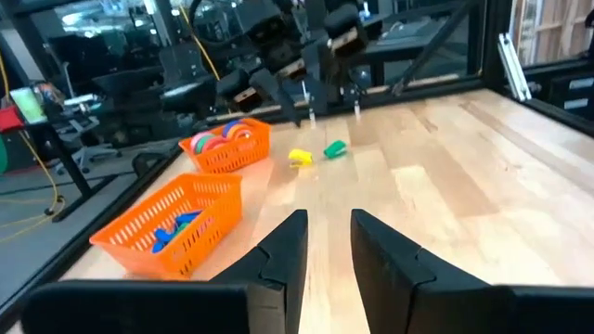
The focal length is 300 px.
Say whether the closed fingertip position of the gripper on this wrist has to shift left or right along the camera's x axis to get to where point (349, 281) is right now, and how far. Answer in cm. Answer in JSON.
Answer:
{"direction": "right", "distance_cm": 3.7}

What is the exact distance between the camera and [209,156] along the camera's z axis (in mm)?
513

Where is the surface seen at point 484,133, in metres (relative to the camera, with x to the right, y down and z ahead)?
(0.307, -0.061, 0.494)

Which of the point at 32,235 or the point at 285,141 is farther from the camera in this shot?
the point at 32,235

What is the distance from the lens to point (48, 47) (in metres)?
3.251

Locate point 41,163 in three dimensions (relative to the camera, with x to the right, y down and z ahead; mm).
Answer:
(-2782, -69, 3196)

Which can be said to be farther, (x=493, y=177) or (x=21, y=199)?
(x=21, y=199)

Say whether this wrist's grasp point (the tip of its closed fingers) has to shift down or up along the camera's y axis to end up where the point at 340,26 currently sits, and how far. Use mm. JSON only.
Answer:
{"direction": "up", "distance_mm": 180}

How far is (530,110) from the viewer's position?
0.539 meters

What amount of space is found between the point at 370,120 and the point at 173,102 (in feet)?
5.903

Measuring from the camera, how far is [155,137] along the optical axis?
3.499 metres

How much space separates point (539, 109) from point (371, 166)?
0.340 metres

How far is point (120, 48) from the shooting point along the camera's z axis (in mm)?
3282

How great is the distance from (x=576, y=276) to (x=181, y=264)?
0.358 m

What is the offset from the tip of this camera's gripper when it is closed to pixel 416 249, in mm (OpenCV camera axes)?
(18, 0, -36)

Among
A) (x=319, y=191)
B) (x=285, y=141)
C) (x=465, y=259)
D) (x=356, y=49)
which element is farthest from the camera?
(x=285, y=141)

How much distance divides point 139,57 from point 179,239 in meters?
3.695

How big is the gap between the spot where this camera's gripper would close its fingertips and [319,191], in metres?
0.327

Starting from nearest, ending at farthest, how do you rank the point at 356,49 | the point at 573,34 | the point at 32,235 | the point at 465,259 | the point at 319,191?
the point at 465,259
the point at 356,49
the point at 319,191
the point at 32,235
the point at 573,34

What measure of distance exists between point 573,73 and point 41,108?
8.916ft

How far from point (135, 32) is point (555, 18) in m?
4.152

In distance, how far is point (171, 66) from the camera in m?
2.994

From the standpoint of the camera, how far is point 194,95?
213.5 cm

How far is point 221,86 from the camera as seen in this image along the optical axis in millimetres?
382

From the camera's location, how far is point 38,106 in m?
1.990

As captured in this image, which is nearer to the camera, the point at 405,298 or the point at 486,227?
the point at 405,298

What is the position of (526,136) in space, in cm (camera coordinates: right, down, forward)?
(35.0, -5.1, 45.9)
